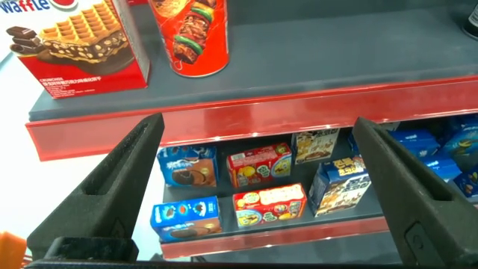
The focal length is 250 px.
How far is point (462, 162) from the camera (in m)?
0.630
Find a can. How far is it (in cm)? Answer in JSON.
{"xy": [191, 19], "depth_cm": 21.7}
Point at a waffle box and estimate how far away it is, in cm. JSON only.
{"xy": [75, 44], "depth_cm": 20.8}
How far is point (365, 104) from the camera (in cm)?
24.9
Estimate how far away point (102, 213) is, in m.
0.073
